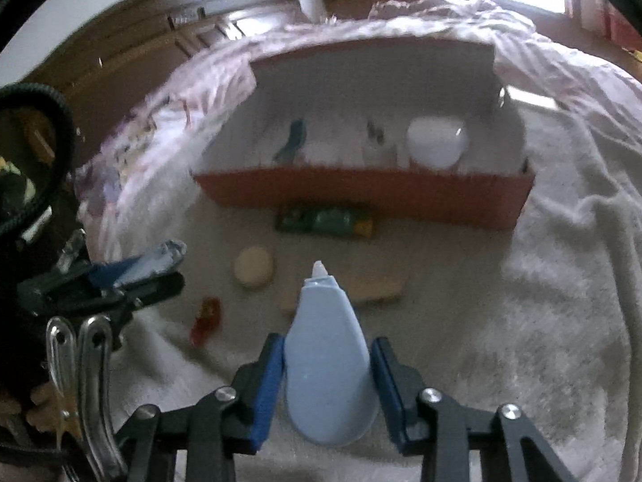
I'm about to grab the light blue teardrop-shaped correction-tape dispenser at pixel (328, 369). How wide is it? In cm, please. 3.5
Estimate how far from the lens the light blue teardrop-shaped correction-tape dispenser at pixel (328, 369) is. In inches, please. 4.1
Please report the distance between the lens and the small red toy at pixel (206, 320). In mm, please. 185
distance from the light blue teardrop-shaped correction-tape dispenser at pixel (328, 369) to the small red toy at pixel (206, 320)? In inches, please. 4.7
